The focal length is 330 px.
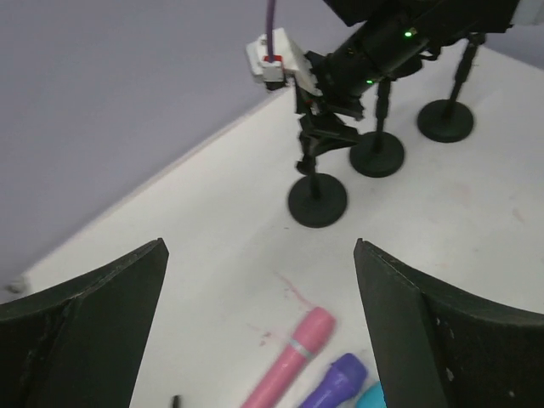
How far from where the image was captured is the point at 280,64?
315 mm

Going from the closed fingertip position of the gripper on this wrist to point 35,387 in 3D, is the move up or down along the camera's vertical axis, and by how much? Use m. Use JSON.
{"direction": "down", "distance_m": 0.019}

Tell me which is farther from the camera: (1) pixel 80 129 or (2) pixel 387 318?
(1) pixel 80 129

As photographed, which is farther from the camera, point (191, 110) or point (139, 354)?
point (191, 110)

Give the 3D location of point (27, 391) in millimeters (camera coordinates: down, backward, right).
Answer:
(38, -68, -51)

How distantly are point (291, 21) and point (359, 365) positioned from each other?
69.1 cm

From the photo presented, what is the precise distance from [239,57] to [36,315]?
719 mm

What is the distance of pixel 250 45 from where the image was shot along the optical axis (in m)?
0.33

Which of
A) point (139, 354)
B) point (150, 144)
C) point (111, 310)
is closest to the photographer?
point (111, 310)

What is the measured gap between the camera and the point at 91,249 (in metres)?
0.67

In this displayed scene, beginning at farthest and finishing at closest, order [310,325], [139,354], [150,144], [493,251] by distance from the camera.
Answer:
[150,144] → [493,251] → [310,325] → [139,354]

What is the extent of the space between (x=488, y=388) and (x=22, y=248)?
2.637 ft

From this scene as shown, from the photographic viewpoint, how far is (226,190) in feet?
2.27

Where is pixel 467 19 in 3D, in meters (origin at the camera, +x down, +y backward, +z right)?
(-0.150, -0.262, 0.154)

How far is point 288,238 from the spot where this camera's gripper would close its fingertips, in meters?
0.46

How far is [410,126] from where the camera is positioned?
27.38 inches

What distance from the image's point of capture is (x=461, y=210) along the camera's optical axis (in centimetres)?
57.8

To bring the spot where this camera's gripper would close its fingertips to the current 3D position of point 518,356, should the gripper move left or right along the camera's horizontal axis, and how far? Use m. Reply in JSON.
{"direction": "right", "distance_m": 0.045}

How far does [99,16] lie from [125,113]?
0.544 feet

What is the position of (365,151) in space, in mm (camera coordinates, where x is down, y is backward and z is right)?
(-112, -663, 181)

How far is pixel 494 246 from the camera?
1.763 ft

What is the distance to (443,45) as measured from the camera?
289mm

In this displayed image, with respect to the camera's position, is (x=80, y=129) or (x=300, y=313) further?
(x=80, y=129)

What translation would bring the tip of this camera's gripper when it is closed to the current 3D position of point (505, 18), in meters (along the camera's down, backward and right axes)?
(-0.170, -0.113, 0.190)

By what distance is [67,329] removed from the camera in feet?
0.26

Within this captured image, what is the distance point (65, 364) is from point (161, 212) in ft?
2.10

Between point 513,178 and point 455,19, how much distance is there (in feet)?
1.46
